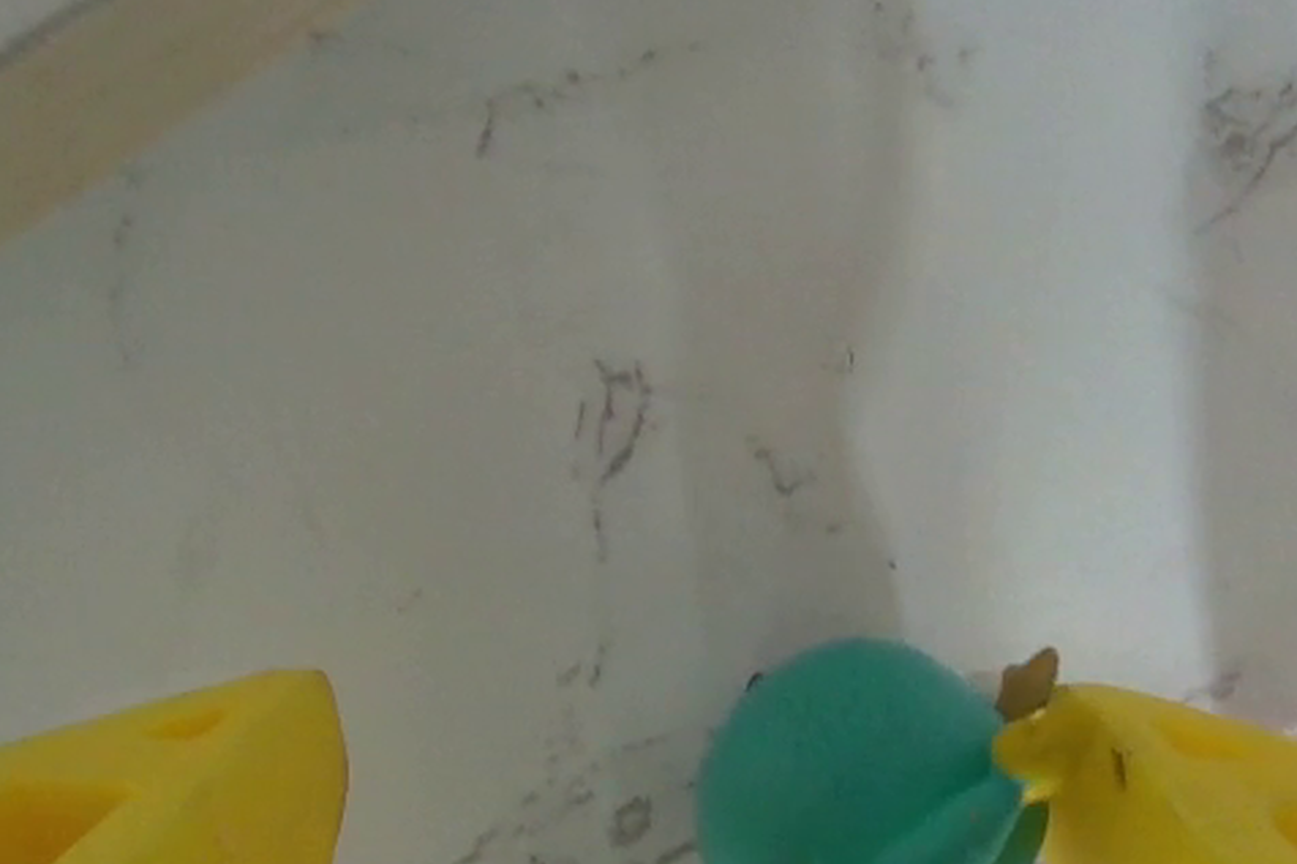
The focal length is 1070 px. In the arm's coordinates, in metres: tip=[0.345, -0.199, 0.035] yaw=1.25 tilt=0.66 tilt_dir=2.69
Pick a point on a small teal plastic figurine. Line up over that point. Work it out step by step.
Small teal plastic figurine: at (865, 838)
Going straight down, the gripper lands at: (693, 736)
Error right in the image ≈ 0.011 m
Error up in the image ≈ -0.005 m
Image right, in the arm's axes = (cos(yaw), sin(yaw)) = (cos(1.25), sin(1.25)) = (0.315, 0.949)
Image up, in the arm's axes = (-sin(yaw), cos(yaw)) = (-0.949, 0.315)
Move = error right × image right + error up × image up = 0.011 × (0.315, 0.949) + (-0.005) × (-0.949, 0.315) = (0.008, 0.009) m
New position = tip + move = (0.345, -0.199) + (0.008, 0.009) = (0.353, -0.190) m
Distance to move = √(0.008² + 0.009²) = 0.012 m
Lined up before moving (within 0.02 m)? 0.012 < 0.02, so yes
